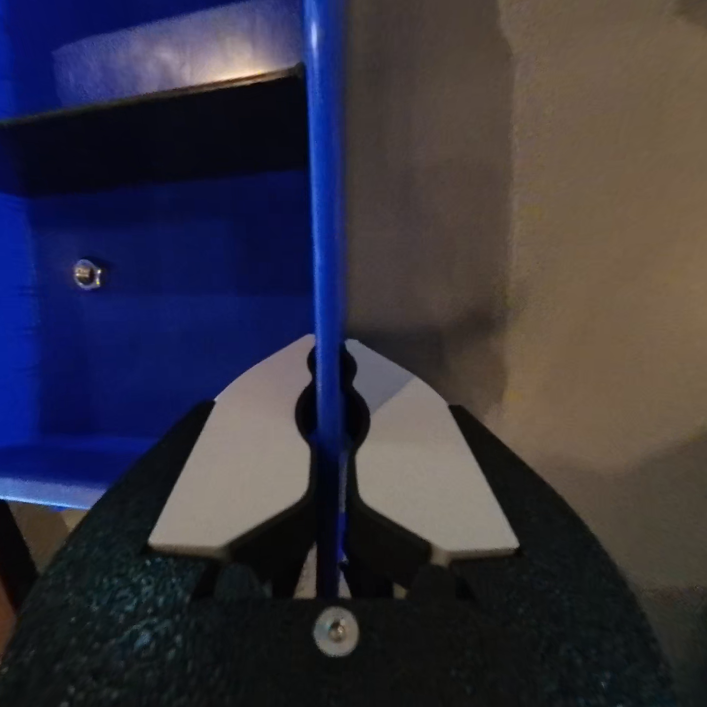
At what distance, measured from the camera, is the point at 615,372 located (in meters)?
0.161

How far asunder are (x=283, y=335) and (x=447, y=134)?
0.115 meters

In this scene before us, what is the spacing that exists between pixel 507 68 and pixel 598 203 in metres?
0.065

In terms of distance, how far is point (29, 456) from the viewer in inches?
7.78

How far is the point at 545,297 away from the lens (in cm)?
16.5

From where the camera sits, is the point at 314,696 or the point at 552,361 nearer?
the point at 314,696

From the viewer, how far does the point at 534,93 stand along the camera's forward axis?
0.524 feet

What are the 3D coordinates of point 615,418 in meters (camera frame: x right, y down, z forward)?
(0.108, 0.027, 0.163)

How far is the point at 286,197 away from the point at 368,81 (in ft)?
0.200

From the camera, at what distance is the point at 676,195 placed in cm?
15.2

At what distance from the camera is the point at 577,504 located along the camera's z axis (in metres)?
0.169

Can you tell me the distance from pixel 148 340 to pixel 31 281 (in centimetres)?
8.2

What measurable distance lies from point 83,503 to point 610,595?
198 millimetres

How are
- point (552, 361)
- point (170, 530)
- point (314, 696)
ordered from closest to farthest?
point (314, 696) < point (170, 530) < point (552, 361)

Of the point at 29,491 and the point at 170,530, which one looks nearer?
the point at 170,530

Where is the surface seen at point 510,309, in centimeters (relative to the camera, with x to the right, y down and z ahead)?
(6.7, -1.9, 16.9)

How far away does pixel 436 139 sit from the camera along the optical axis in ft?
0.557

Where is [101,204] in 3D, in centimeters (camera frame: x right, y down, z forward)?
(-13.7, -8.0, 20.0)

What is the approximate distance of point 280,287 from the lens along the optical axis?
18.6cm

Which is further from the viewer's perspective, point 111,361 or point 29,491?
point 111,361

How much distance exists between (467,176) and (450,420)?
12.2 centimetres

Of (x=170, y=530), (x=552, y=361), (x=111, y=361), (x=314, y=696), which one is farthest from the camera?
(x=111, y=361)

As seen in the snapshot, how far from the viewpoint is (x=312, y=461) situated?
79 mm
